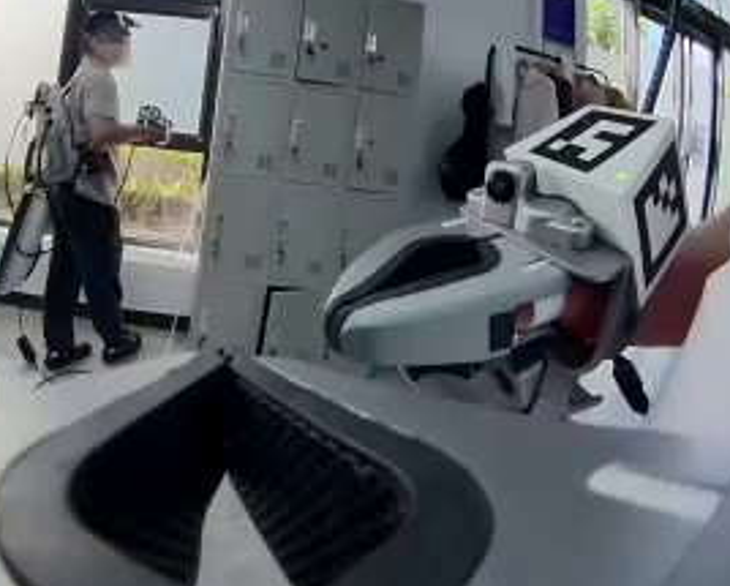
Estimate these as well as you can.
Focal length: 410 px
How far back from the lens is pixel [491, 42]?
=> 7.5 feet
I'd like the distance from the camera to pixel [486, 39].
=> 7.5 feet
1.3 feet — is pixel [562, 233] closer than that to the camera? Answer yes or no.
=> yes
